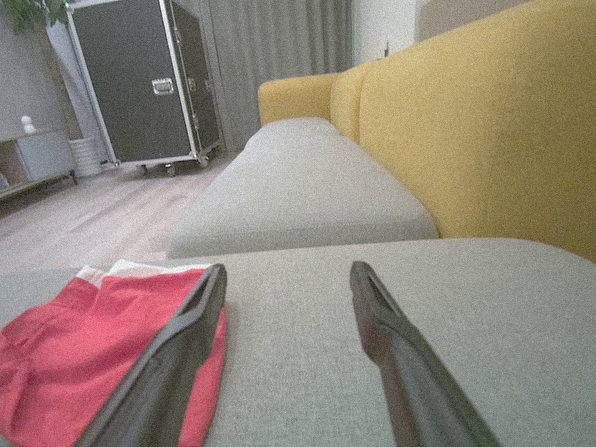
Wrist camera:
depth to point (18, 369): 6.8 inches.
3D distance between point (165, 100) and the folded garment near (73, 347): 100.4 inches.
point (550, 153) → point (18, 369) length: 26.5 inches.
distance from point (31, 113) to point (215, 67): 69.8 inches.
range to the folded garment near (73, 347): 8.0 inches.
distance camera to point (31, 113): 103.2 inches.
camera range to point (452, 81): 23.6 inches.
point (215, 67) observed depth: 130.3 inches.
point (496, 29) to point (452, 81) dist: 4.1 inches.
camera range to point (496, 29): 20.0 inches.
